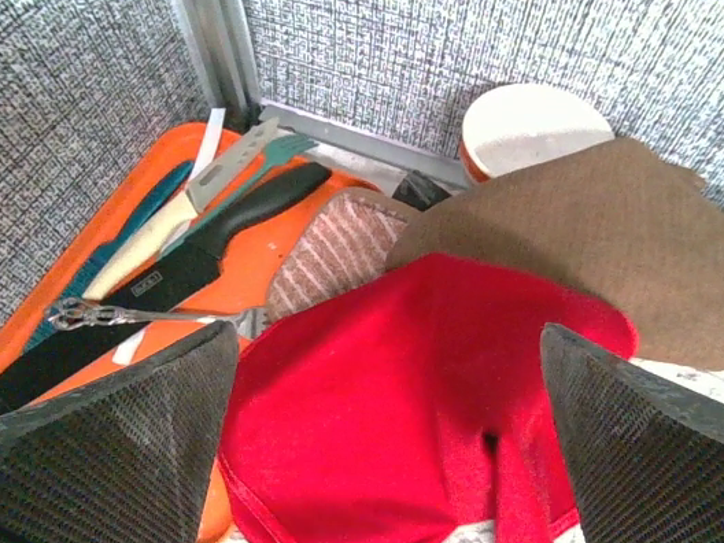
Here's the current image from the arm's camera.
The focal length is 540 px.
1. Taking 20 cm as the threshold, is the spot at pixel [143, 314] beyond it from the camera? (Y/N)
Y.
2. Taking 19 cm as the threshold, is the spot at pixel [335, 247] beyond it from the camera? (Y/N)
Y.
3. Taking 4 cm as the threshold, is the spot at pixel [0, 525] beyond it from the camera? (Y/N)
Y.
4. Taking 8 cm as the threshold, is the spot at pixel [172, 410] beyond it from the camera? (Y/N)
Y.
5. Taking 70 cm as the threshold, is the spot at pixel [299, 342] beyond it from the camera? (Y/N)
N.
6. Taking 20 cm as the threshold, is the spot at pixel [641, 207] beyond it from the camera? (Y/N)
Y.
